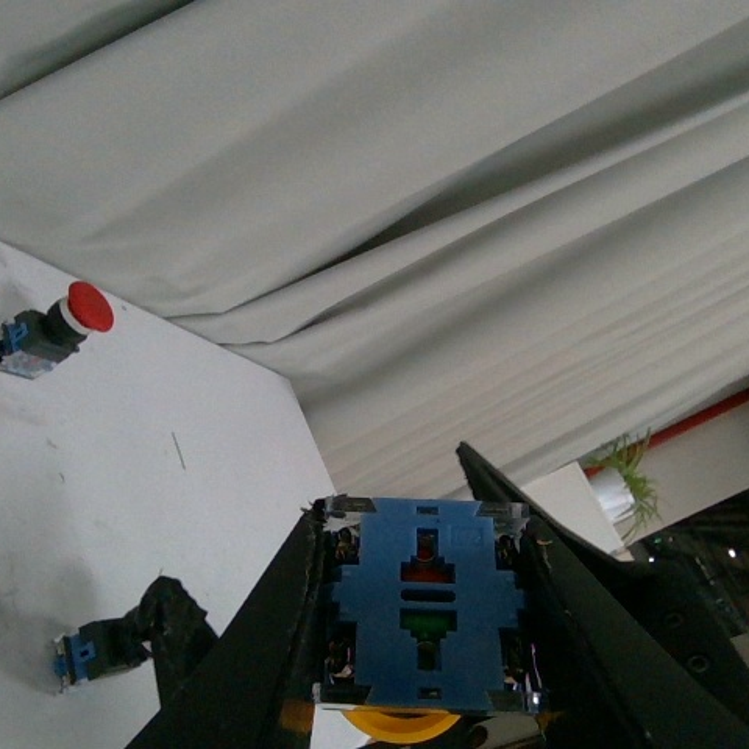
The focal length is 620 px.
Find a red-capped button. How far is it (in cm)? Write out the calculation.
Pixel: (91, 308)
Edges: (69, 286), (109, 327)
Size in the image = √((109 − 69)² + (327 − 286)²) = 57 px
Physical size ≈ 3.6 cm
Distance = focal length × physical size / size in the image = 620 × 3.6 / 57 = 39.2 cm
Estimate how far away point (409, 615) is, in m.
0.086
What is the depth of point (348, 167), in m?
0.529
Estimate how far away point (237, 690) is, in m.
0.064
